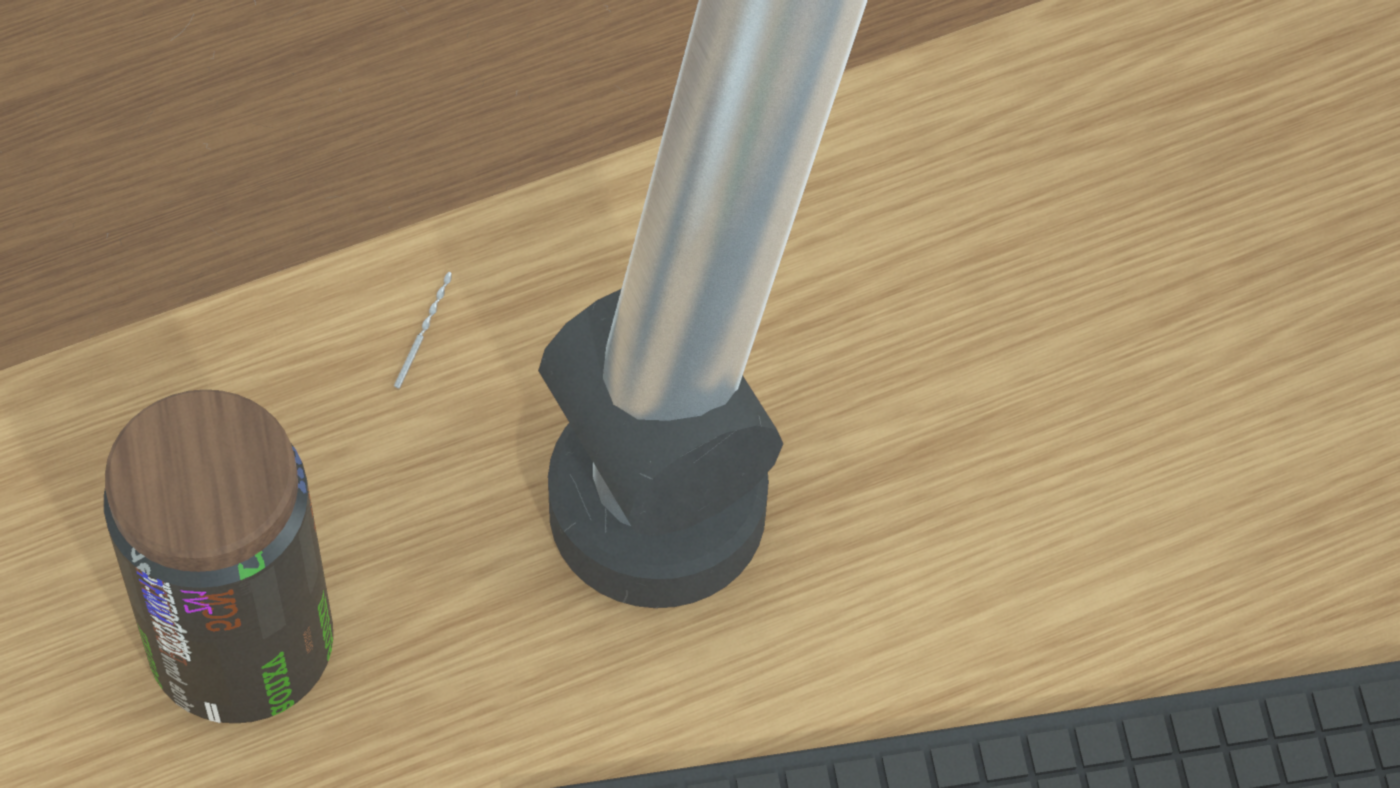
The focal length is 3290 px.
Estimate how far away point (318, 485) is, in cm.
133.2
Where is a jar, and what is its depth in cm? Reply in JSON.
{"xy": [219, 555], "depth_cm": 115.4}
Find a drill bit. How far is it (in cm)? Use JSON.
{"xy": [420, 336], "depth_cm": 136.3}
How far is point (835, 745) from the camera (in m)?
1.27
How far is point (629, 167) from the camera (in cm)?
140.9
